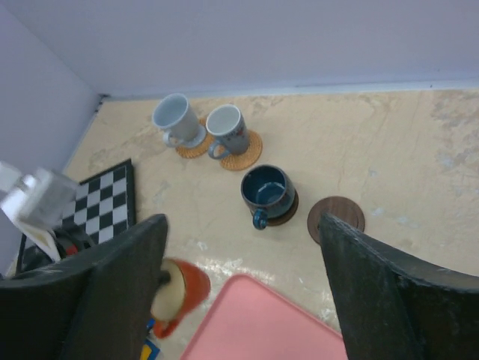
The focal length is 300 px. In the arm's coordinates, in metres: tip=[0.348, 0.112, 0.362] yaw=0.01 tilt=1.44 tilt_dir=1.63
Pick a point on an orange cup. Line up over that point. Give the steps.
Orange cup: at (178, 298)
Going straight down, the gripper lands at: (330, 314)
Offset right in the picture ≈ -0.120 m
Offset up in the picture ≈ -0.007 m, ignoring height (the point only appears above the landing spot because of the viewpoint)
Picture right, in the arm's axes = (cos(yaw), sin(yaw)) = (cos(0.01), sin(0.01)) = (1.000, 0.010)
Picture up, in the arm's axes = (-sin(yaw), cos(yaw)) = (-0.010, 1.000)
Move = offset right × picture right + offset up × picture up = -0.120 × (1.000, 0.010) + (-0.007) × (-0.010, 1.000) = (-0.120, -0.008) m
Goal = tip + move = (0.348, 0.112) + (-0.120, -0.008) = (0.228, 0.104) m
Distance to move = √((-0.120)² + (-0.008)²) = 0.120 m
Lined up before the move (within 0.02 m)? 0.120 ≥ 0.02, so no
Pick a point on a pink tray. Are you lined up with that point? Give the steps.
Pink tray: at (250, 322)
Going straight down, the gripper lands at: (330, 314)
Offset right in the picture ≈ -0.122 m
Offset up in the picture ≈ -0.007 m
Picture right, in the arm's axes = (cos(yaw), sin(yaw)) = (cos(0.01), sin(0.01)) = (1.000, 0.010)
Picture up, in the arm's axes = (-sin(yaw), cos(yaw)) = (-0.010, 1.000)
Move = offset right × picture right + offset up × picture up = -0.122 × (1.000, 0.010) + (-0.007) × (-0.010, 1.000) = (-0.122, -0.008) m
Goal = tip + move = (0.348, 0.112) + (-0.122, -0.008) = (0.226, 0.104) m
Distance to move = √((-0.122)² + (-0.008)²) = 0.122 m
Lined up (within 0.02 m)? 0.122 ≥ 0.02, so no
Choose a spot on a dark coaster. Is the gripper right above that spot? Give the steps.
Dark coaster: at (340, 206)
Going straight down, the gripper lands at: (330, 314)
Offset right in the picture ≈ 0.041 m
Offset up in the picture ≈ 0.161 m
Picture right, in the arm's axes = (cos(yaw), sin(yaw)) = (cos(0.01), sin(0.01)) = (1.000, 0.010)
Picture up, in the arm's axes = (-sin(yaw), cos(yaw)) = (-0.010, 1.000)
Move = offset right × picture right + offset up × picture up = 0.041 × (1.000, 0.010) + 0.161 × (-0.010, 1.000) = (0.039, 0.161) m
Goal = tip + move = (0.348, 0.112) + (0.039, 0.161) = (0.387, 0.273) m
Distance to move = √(0.039² + 0.161²) = 0.166 m
Lined up (within 0.02 m)? 0.166 ≥ 0.02, so no
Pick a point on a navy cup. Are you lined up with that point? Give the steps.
Navy cup: at (268, 190)
Going straight down, the gripper lands at: (330, 314)
Offset right in the picture ≈ -0.078 m
Offset up in the picture ≈ 0.209 m
Picture right, in the arm's axes = (cos(yaw), sin(yaw)) = (cos(0.01), sin(0.01)) = (1.000, 0.010)
Picture up, in the arm's axes = (-sin(yaw), cos(yaw)) = (-0.010, 1.000)
Move = offset right × picture right + offset up × picture up = -0.078 × (1.000, 0.010) + 0.209 × (-0.010, 1.000) = (-0.080, 0.208) m
Goal = tip + move = (0.348, 0.112) + (-0.080, 0.208) = (0.268, 0.320) m
Distance to move = √((-0.080)² + 0.208²) = 0.223 m
Lined up (within 0.02 m)? 0.223 ≥ 0.02, so no
